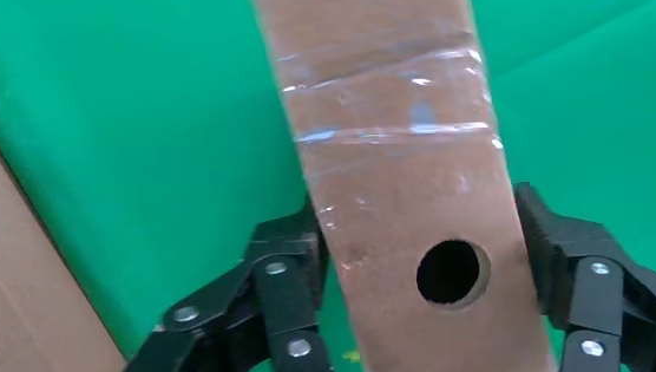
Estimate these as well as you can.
Depth estimate for the surface at (539, 58), please. Reply in plain English.
=> Relative to the camera, the surface at (539, 58) sits at a depth of 358 millimeters.
camera to the surface at (527, 156) distance pls
Reply in plain English.
=> The surface at (527, 156) appears at a camera distance of 370 millimeters.
Give the depth of the surface at (107, 40) relative to the camera. Reply in plain English.
=> The distance between the lens and the surface at (107, 40) is 356 millimeters.
I want to know how far the surface at (168, 215) is from the camera. Reply in plain English.
=> In camera coordinates, the surface at (168, 215) has a depth of 376 millimeters.
What is the distance between the camera and the surface at (292, 190)? Reply in plain English.
=> The estimated depth of the surface at (292, 190) from the camera is 373 millimeters.
Report the point-to-point distance between the surface at (595, 43) and the surface at (527, 156). Reply in plain English.
=> A straight line from the surface at (595, 43) to the surface at (527, 156) would be 96 millimeters long.
Could you work out the distance between the surface at (539, 58) and the surface at (591, 19)? Reply in plain English.
=> As the crow flies, the surface at (539, 58) to the surface at (591, 19) is 48 millimeters.
Determine the distance from the surface at (107, 40) to the surface at (168, 215). Reply in plain English.
=> The vector from the surface at (107, 40) to the surface at (168, 215) has a length of 122 millimeters.
